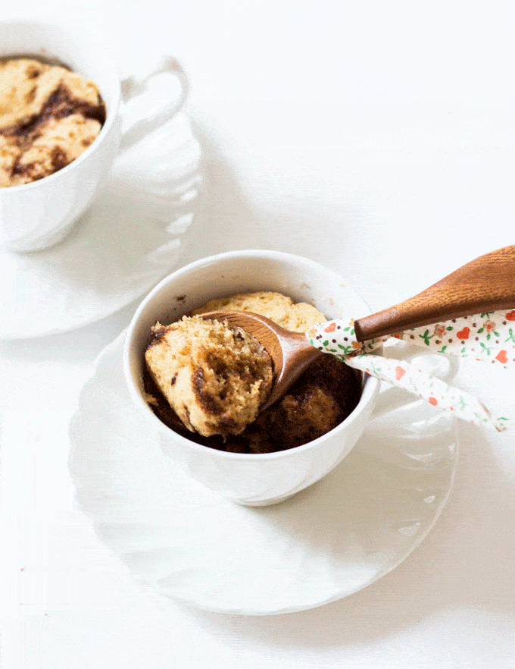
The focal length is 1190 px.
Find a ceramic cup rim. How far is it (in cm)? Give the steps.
Pixel: (201, 447)
Edges: (137, 309), (357, 418)
Apparent size = sqrt((357 - 137)^2 + (418 - 309)^2) = 246 px
Real size: about 8.4 cm
Distance = focal length * real size / apparent size = 1190 * 8.4 / 246 = 40.6 cm
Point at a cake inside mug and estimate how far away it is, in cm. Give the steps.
Pixel: (241, 380)
Edges: (145, 363), (359, 400)
Apparent size = sqrt((359 - 145)^2 + (400 - 363)^2) = 217 px
Real size: about 7.5 cm
Distance = focal length * real size / apparent size = 1190 * 7.5 / 217 = 41.1 cm
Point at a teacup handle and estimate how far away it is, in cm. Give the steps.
Pixel: (157, 112)
Edges: (120, 149), (178, 61)
Apparent size = sqrt((178 - 120)^2 + (149 - 61)^2) = 105 px
Real size: about 4.5 cm
Distance = focal length * real size / apparent size = 1190 * 4.5 / 105 = 51.0 cm
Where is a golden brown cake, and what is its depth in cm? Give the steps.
Pixel: (299, 401)
Edges: (164, 422), (348, 366)
Apparent size = sqrt((348 - 164)^2 + (422 - 366)^2) = 192 px
Real size: about 6.7 cm
Distance = focal length * real size / apparent size = 1190 * 6.7 / 192 = 41.5 cm
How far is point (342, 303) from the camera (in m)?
0.43
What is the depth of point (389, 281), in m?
0.51
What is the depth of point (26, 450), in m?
0.47
